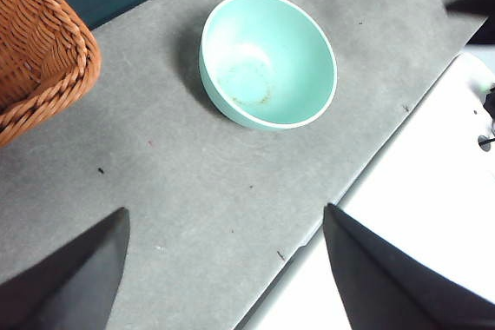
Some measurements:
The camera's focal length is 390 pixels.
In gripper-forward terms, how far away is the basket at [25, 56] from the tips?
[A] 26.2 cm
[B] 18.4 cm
B
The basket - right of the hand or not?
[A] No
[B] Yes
A
